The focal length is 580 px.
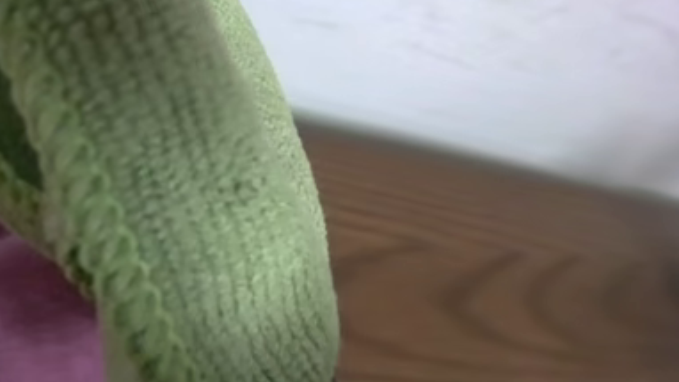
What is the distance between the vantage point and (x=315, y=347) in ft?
0.26

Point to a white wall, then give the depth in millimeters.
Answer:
(486, 2), 334 millimeters

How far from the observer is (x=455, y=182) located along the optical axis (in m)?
0.45

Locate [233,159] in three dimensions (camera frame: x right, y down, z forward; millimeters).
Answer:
(-13, -4, 71)

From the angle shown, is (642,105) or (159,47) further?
(642,105)

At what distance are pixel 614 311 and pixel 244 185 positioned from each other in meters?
0.53

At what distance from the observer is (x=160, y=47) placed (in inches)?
2.51

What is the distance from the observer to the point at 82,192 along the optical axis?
0.06 metres

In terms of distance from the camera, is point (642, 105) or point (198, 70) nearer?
point (198, 70)

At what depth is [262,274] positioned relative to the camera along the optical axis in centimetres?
7.3

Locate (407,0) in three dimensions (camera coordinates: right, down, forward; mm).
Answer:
(36, -104, 319)

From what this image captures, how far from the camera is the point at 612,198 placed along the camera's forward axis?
606 millimetres

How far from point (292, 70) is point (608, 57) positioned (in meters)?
0.22

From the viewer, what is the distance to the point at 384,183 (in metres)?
0.39

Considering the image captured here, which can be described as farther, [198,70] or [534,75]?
[534,75]

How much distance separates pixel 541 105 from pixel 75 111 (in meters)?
0.45

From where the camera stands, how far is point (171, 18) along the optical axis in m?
0.07

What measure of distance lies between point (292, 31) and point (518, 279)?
0.26 metres
